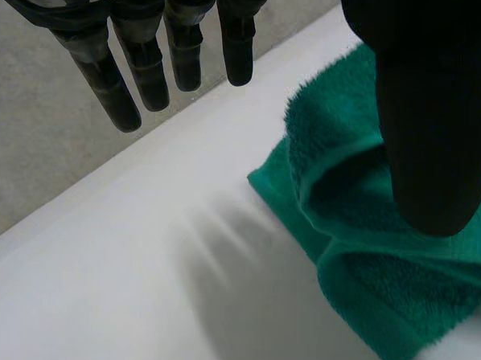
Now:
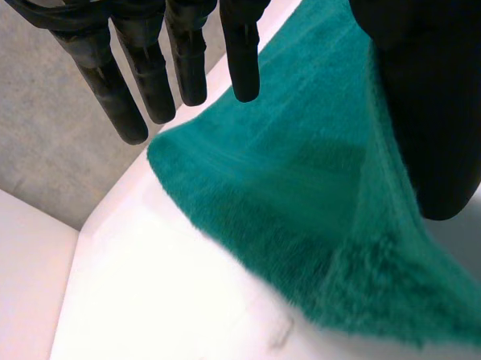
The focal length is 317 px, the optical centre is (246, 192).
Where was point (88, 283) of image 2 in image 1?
out of view
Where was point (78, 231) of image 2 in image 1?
out of view
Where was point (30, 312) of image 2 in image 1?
out of view
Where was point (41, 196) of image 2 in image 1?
out of view
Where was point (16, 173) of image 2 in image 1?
out of view
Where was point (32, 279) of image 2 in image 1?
out of view
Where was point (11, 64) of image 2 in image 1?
out of view
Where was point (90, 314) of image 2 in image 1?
out of view
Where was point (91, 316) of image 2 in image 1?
out of view
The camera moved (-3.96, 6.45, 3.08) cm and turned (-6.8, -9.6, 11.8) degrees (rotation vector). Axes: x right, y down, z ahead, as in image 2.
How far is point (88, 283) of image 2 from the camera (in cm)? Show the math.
In image 1: out of view, so can't triangulate
Estimated depth ~ 40.4 cm
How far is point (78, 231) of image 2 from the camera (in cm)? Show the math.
In image 1: out of view, so can't triangulate
Estimated depth ~ 66.1 cm
